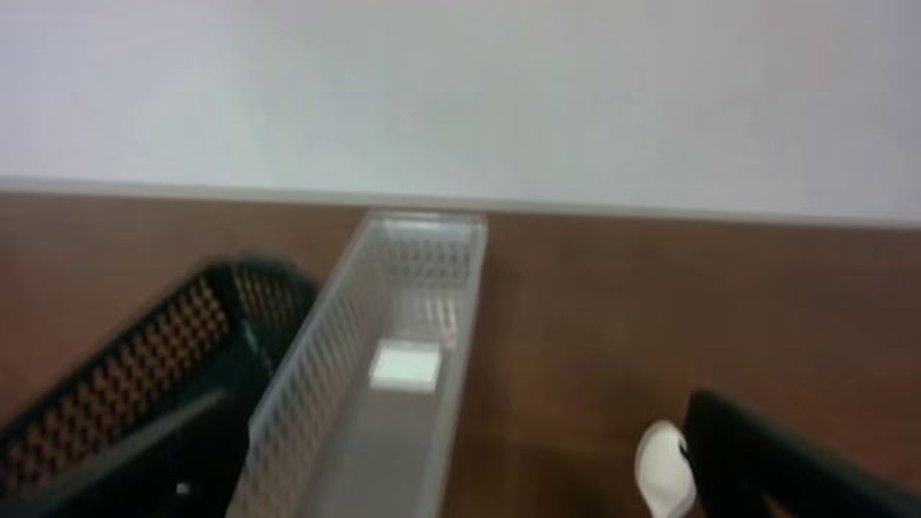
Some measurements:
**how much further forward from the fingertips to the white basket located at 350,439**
approx. 206 millimeters

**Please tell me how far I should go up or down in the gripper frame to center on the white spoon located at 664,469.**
210 millimeters down

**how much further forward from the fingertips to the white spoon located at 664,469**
approx. 172 millimeters

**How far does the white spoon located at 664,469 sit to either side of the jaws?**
150 millimeters to the right

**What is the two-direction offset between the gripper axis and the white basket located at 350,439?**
86 millimeters to the left; 217 millimeters down

